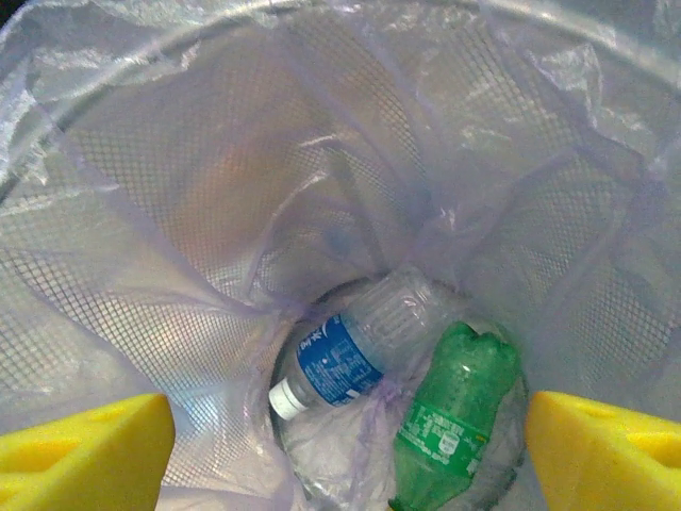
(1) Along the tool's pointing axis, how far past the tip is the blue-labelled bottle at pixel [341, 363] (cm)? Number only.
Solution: 18.1
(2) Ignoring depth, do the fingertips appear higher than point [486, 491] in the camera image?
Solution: yes
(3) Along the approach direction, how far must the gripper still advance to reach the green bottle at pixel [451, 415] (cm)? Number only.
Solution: 14.3
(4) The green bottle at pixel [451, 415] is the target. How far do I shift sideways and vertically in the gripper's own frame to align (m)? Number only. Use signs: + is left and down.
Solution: [-0.074, 0.153]
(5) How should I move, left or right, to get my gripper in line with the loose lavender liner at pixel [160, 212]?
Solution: left
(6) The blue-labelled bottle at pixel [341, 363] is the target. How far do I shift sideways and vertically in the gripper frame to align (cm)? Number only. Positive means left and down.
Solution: [0.3, 13.8]
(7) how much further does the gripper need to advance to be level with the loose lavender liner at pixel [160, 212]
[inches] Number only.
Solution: 4.5
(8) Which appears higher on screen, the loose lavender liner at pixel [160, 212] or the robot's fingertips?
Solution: the loose lavender liner at pixel [160, 212]
